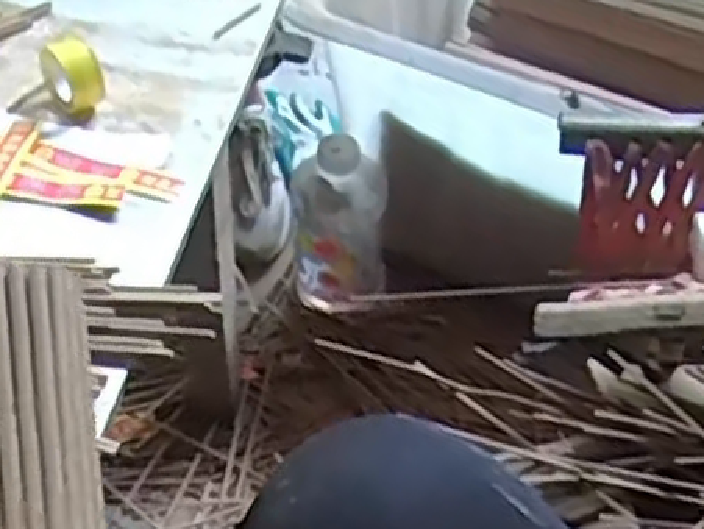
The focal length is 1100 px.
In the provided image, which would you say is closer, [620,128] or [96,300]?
[96,300]

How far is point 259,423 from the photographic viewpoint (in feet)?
3.351

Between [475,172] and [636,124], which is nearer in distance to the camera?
[636,124]

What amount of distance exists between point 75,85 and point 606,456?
0.405m

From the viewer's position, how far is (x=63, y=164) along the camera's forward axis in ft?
1.990

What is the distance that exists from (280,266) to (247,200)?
0.077 meters

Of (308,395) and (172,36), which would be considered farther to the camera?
(308,395)

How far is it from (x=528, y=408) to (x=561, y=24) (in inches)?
22.03

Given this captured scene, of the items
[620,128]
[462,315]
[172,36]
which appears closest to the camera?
[172,36]

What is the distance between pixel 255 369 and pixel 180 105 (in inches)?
17.53

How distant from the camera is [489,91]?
2.978 ft

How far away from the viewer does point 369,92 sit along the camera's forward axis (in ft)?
3.367

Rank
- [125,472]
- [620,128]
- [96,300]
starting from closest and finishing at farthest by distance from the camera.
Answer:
[96,300], [620,128], [125,472]

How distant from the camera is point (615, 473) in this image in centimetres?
70.0

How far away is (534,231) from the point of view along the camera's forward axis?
1037mm

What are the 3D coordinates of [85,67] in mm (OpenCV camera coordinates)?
(-151, -111, 622)

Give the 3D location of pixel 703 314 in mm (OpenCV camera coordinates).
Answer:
(223, 32, 703)

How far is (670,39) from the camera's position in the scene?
1135 mm

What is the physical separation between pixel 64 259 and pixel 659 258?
448mm

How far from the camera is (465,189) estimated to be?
1049mm

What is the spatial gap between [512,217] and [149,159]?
1.636 feet

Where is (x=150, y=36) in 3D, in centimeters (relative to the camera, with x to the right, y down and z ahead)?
(-12.9, -14.6, 70.5)

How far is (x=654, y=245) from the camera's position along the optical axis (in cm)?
79.8
